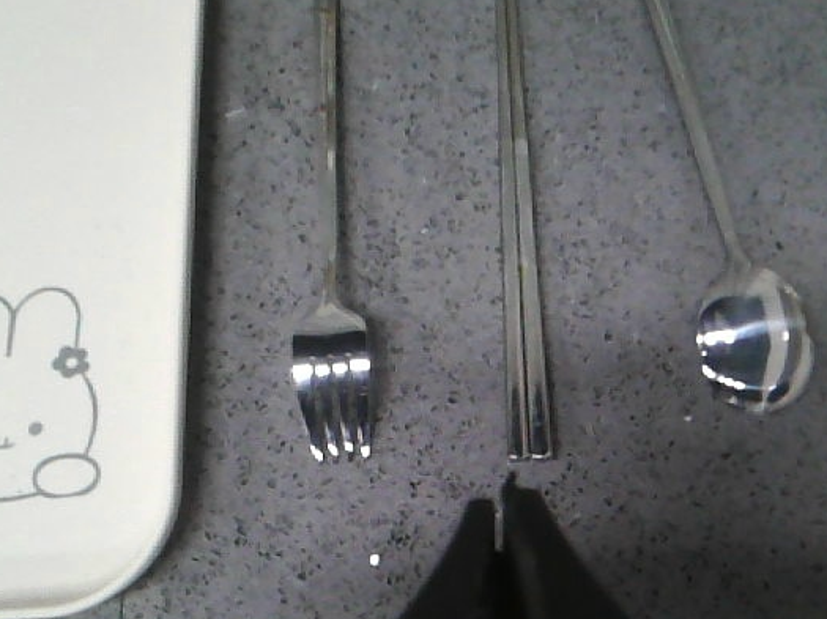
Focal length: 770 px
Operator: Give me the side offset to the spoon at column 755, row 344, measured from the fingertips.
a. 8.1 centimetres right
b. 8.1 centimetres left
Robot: a
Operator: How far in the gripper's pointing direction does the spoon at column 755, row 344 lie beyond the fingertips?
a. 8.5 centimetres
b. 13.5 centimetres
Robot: b
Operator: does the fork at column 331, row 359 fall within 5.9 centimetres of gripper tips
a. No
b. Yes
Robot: a
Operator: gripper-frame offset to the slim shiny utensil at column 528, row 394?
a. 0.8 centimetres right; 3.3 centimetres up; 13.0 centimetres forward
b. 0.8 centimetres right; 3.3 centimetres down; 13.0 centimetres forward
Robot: b
